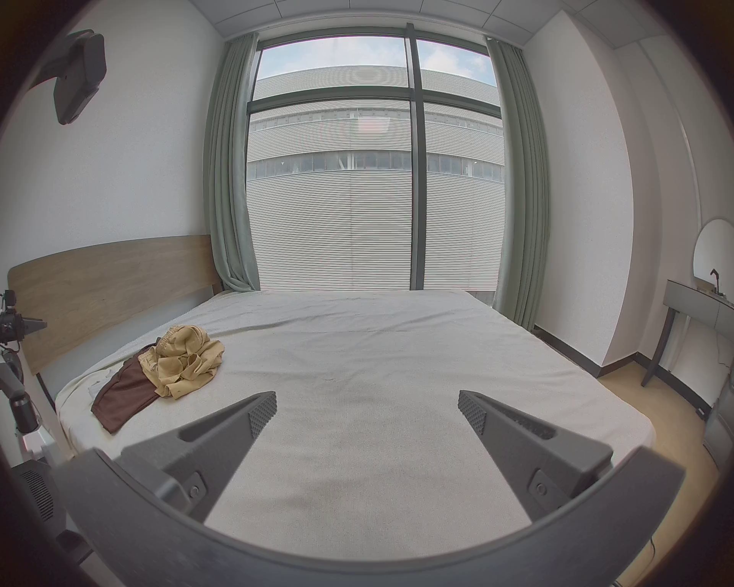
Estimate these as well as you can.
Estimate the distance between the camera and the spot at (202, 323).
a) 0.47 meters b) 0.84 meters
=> b) 0.84 meters
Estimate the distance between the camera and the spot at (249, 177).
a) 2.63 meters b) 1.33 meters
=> b) 1.33 meters
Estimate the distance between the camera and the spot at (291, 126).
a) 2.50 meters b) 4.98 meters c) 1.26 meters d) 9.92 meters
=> c) 1.26 meters
